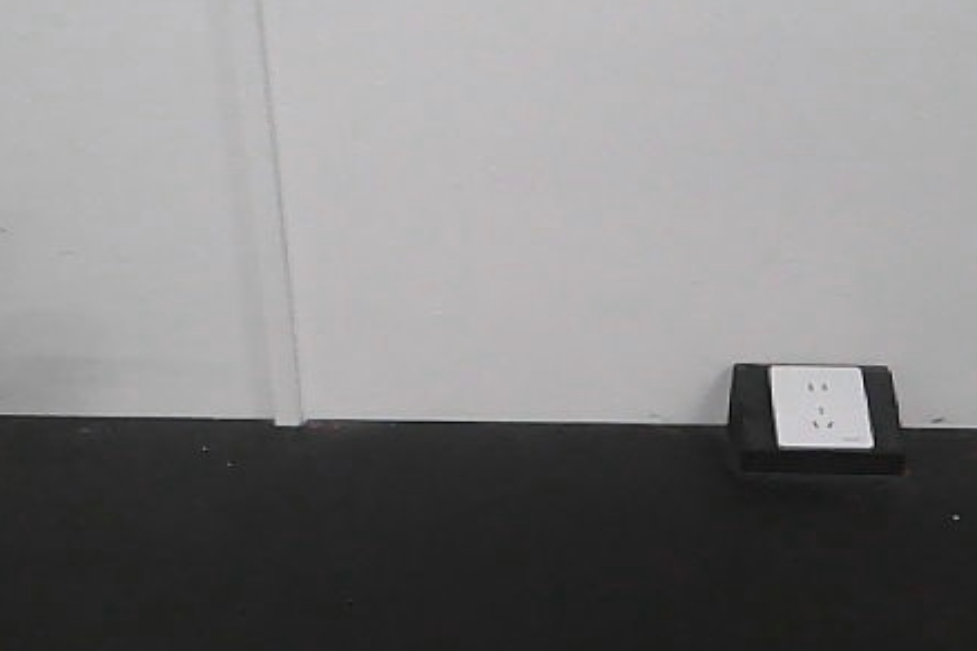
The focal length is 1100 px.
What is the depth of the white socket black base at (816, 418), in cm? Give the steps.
True span ≈ 10.4 cm
Endpoints: (816, 364), (816, 473)
Apparent span = 473 − 364 = 109 px
Distance = focal length × true span / apparent span = 1100 × 10.4 / 109 = 105.0 cm
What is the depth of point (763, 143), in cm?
96.4
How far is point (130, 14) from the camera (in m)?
0.944
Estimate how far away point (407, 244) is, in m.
1.014
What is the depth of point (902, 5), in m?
0.918
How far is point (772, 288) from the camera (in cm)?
101.6
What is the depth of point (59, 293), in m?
1.058
